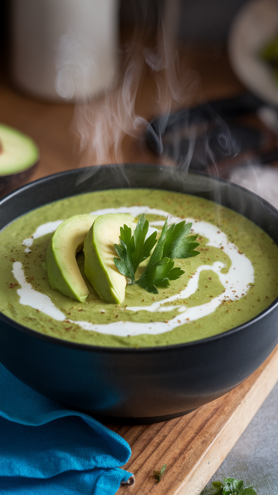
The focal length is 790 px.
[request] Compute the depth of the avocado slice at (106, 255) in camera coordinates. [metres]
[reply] 0.522 metres
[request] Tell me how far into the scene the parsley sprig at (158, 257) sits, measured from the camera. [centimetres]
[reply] 52.9 centimetres
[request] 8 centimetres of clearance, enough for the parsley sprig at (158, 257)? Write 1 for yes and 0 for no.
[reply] 1
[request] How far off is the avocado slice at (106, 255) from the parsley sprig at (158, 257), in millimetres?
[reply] 35 millimetres
